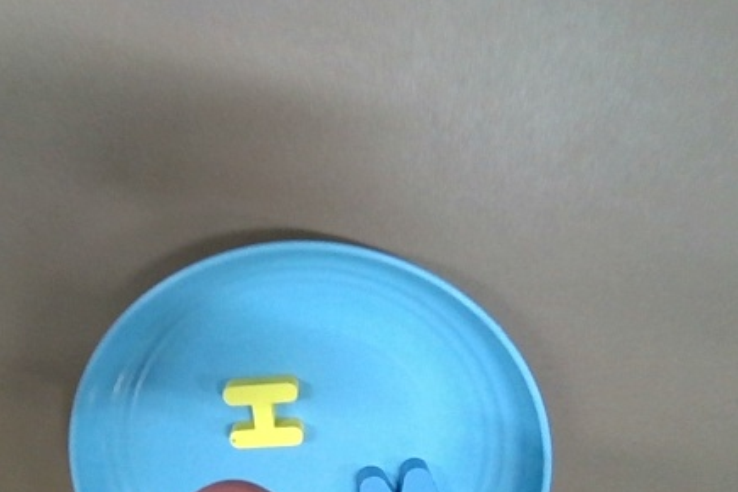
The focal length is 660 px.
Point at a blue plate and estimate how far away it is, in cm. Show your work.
Pixel: (408, 370)
Edge pixels: (86, 370), (549, 481)
Size in the image = √((549 - 86)² + (481 - 370)²) = 476 px
Real size ≈ 19.1 cm
Depth = focal length · real size / size in the image = 660 · 19.1 / 476 = 26.5 cm
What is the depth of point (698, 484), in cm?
28.2
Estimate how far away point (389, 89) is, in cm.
24.3
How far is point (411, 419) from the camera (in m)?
0.278
